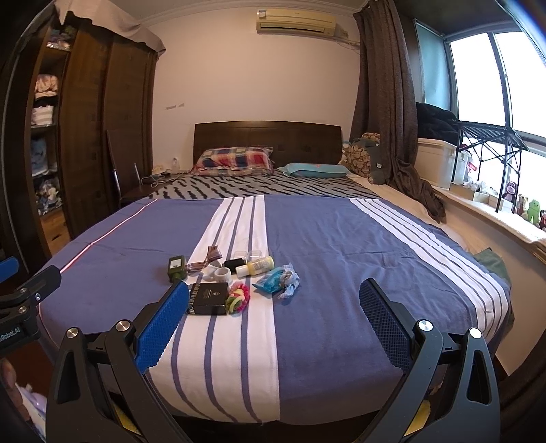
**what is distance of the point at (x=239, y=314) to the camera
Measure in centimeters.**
32.8cm

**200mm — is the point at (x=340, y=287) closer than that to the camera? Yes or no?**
no

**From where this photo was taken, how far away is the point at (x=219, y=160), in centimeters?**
164.5cm

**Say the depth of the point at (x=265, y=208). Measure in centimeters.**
87.5cm

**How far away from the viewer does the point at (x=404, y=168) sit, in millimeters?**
1280mm

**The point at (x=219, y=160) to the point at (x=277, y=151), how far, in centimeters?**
61.2cm

